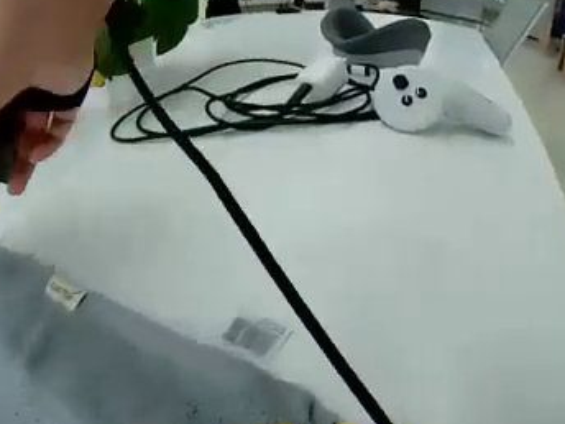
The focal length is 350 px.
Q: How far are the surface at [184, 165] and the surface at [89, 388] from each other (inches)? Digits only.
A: 7.6
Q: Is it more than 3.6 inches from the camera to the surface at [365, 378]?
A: yes
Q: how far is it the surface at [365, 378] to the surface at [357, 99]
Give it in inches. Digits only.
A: 11.6
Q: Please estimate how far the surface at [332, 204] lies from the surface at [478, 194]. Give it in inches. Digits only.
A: 4.3
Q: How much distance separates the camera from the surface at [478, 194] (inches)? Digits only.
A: 8.8
